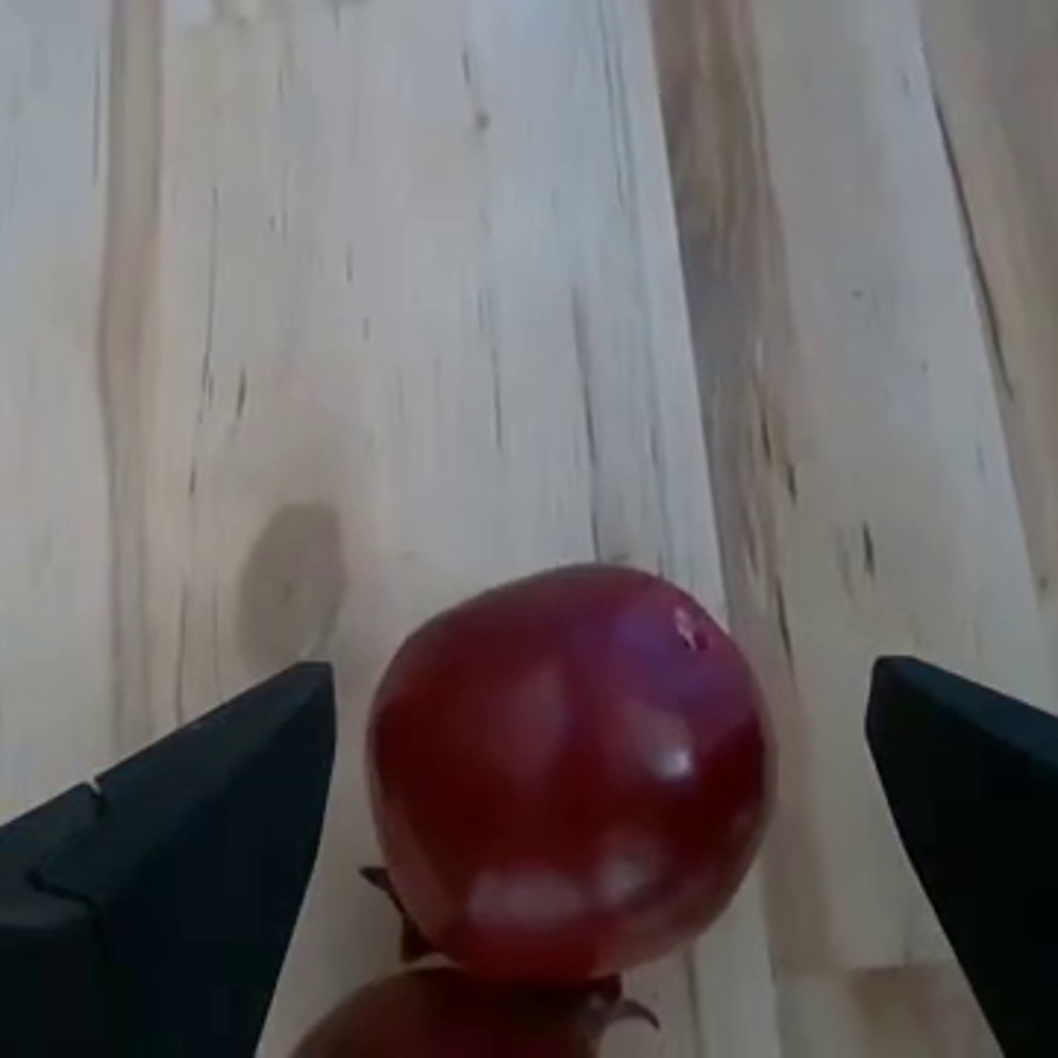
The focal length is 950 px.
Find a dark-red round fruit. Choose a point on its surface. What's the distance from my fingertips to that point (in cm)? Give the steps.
Where the fingertips would meet: at (622, 692), depth ≈ 10.9 cm
Dark-red round fruit: at (565, 724), depth ≈ 9.8 cm
Ahead = object depth - fingertip depth = 9.8 - 10.9 = -1.1 cm
Right of the fingertips ≈ -0.7 cm
Down from the fingertips ≈ 0.1 cm
Straight-line distance = sqrt(ahead^2 + right^2 + down^2) = sqrt((-1.1)^2 + (-0.7)^2 + 0.1^2) = 1.3 cm
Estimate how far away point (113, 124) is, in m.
0.171
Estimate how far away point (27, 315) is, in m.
0.164
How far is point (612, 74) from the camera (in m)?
0.163
